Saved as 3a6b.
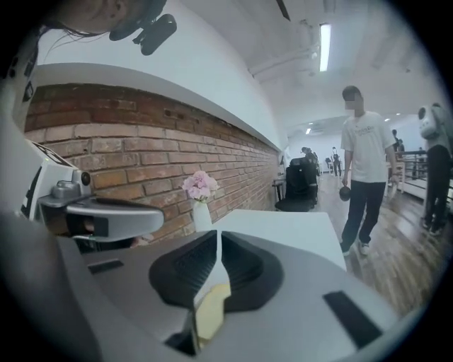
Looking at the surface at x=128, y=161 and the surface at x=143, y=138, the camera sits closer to the surface at x=128, y=161.
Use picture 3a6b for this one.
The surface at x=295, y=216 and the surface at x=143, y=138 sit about 81 cm from each other.
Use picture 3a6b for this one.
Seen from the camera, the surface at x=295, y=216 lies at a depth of 51 cm.
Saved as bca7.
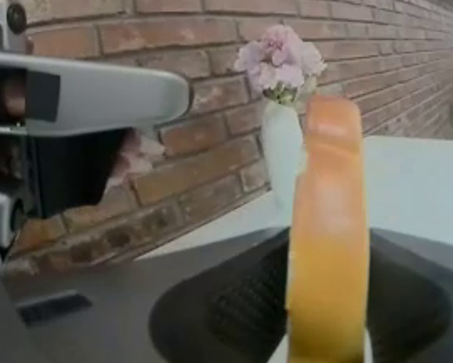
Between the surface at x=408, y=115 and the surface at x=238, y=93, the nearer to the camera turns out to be the surface at x=238, y=93.
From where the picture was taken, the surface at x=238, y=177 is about 51 cm away.
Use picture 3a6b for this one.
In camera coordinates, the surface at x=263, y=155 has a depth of 155 cm.
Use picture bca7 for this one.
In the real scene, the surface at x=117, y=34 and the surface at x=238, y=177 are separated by 32 cm, point to point.
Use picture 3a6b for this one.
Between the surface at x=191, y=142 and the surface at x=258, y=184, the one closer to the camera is the surface at x=191, y=142.
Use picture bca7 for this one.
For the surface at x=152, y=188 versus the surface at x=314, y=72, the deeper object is the surface at x=152, y=188.
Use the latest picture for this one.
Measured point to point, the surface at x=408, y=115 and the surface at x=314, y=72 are 74 cm apart.
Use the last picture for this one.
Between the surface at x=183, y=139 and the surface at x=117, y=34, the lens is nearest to the surface at x=117, y=34.
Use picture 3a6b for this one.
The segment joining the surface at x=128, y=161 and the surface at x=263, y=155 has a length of 159 cm.
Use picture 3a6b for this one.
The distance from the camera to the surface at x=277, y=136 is 219 cm.
